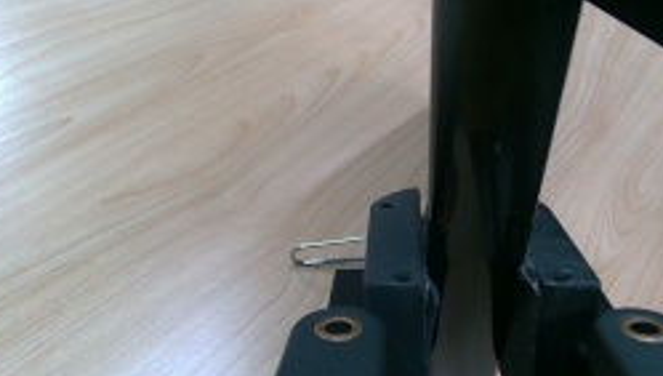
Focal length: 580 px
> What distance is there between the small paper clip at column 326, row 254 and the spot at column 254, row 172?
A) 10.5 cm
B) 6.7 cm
B
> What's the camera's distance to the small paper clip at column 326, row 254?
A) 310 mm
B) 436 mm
A
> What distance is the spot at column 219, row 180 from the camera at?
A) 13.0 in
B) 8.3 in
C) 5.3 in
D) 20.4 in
A
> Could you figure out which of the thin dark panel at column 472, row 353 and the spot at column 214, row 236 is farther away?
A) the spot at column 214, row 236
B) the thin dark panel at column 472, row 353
A
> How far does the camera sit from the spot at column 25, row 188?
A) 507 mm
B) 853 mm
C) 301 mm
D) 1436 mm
C
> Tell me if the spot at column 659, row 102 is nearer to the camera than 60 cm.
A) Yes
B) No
A
